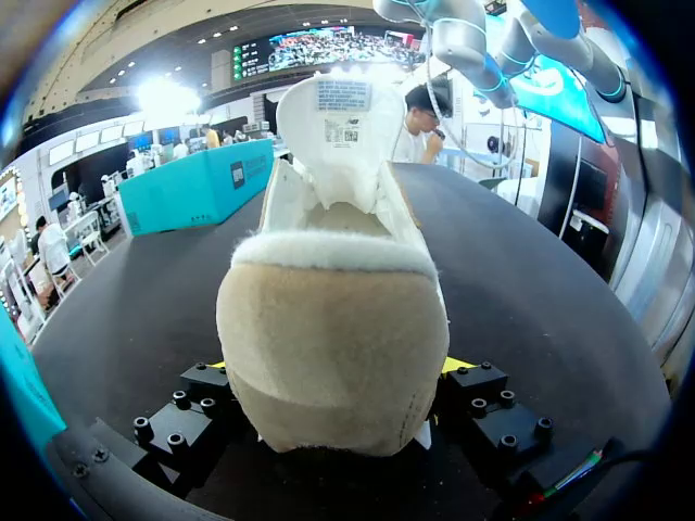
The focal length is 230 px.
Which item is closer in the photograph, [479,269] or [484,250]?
[479,269]

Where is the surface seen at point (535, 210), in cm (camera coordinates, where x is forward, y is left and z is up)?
(135.9, -156.5, 46.0)

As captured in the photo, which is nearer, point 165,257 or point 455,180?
point 165,257

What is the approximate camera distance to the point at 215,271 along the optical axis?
0.800ft

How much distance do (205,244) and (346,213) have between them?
0.251 meters

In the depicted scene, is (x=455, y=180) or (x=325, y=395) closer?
(x=325, y=395)

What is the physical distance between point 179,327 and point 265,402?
18.2 cm

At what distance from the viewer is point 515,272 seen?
221 mm

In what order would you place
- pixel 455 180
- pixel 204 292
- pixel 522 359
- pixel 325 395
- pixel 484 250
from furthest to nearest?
pixel 455 180 → pixel 484 250 → pixel 204 292 → pixel 522 359 → pixel 325 395

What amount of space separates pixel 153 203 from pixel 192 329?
0.362 metres

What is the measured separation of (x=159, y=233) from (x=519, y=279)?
0.622 m

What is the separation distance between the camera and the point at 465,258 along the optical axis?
0.250 meters

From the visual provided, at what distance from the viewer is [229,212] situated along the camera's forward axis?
39.9cm

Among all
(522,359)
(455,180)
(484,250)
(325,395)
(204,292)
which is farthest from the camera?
(455,180)

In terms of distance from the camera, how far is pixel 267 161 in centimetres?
57.7

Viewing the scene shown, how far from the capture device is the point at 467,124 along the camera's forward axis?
3.405 meters

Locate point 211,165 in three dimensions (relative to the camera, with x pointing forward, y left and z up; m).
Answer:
(0.320, 0.231, 0.173)

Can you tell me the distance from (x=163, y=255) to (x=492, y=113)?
458.5cm

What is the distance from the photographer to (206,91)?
4363 mm

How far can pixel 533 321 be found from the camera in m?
0.156

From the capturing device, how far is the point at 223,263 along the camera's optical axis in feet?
0.852

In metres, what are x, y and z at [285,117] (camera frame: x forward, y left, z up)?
(0.107, 0.034, 0.084)

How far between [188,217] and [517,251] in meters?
0.563
